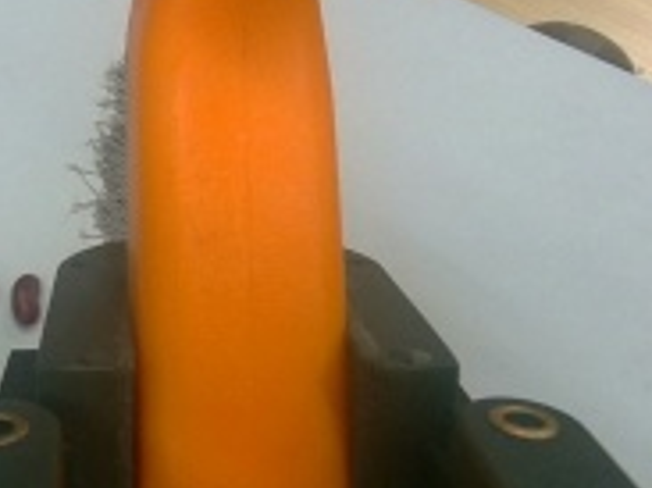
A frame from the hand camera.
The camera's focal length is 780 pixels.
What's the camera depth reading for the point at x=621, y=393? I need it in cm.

Roughly 23.7 centimeters.

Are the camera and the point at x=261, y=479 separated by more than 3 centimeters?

yes

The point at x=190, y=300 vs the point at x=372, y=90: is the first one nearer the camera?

yes

